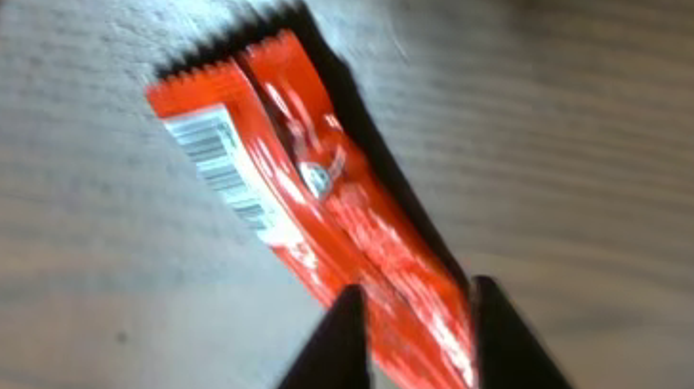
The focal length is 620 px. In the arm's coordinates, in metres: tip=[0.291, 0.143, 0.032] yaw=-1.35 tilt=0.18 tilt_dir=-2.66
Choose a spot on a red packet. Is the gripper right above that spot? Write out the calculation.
Red packet: at (243, 105)
Where the gripper would land: (395, 149)
Error right in the picture: about -0.029 m
Error up in the picture: about 0.017 m
Picture right, in the arm's axes = (cos(yaw), sin(yaw)) = (cos(-1.35), sin(-1.35)) = (0.219, -0.976)
Picture up, in the arm's axes = (-sin(yaw), cos(yaw)) = (0.976, 0.219)
Move = error right * picture right + error up * picture up = -0.029 * (0.219, -0.976) + 0.017 * (0.976, 0.219) = (0.010, 0.032) m
New position = tip + move = (0.291, 0.143) + (0.010, 0.032) = (0.301, 0.175) m
Distance to move = sqrt(0.010^2 + 0.032^2) = 0.034 m
Lined up (within 0.02 m)? 0.034 >= 0.02, so no
